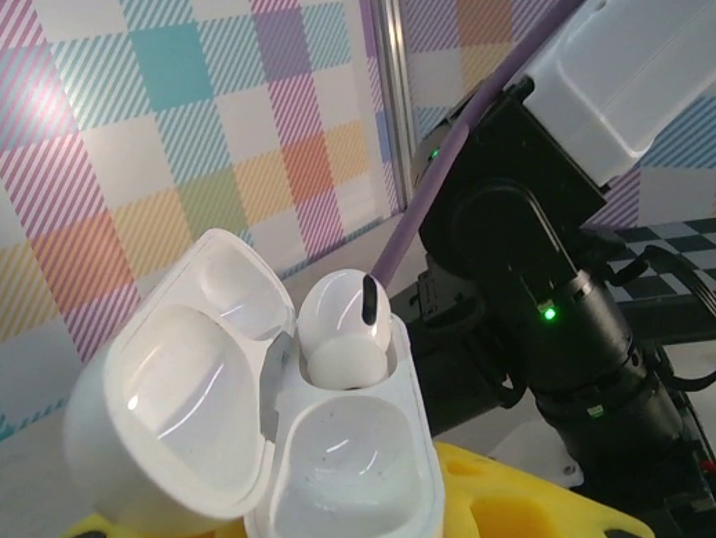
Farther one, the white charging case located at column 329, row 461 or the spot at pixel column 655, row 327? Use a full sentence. Between the white charging case located at column 329, row 461 and the spot at pixel column 655, row 327, the greater distance from the camera belongs to the spot at pixel column 655, row 327.
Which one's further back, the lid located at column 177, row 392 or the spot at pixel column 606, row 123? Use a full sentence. As for the lid located at column 177, row 392 and the spot at pixel column 606, row 123, the farther away is the spot at pixel column 606, row 123.
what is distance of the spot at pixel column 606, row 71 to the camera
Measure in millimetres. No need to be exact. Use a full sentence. The picture puts the spot at pixel column 606, row 71 at a depth of 193 mm.
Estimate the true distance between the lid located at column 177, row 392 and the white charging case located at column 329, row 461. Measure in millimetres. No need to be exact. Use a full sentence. The lid located at column 177, row 392 and the white charging case located at column 329, row 461 are 20 mm apart.
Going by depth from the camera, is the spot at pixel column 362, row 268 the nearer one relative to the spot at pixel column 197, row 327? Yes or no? No.
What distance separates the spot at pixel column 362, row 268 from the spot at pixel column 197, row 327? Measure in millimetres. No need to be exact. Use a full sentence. A string stretched from the spot at pixel column 362, row 268 to the spot at pixel column 197, row 327 would measure 685 mm.
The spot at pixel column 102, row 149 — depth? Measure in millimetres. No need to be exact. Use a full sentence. Along the camera's viewing axis, the spot at pixel column 102, row 149 is 582 mm out.
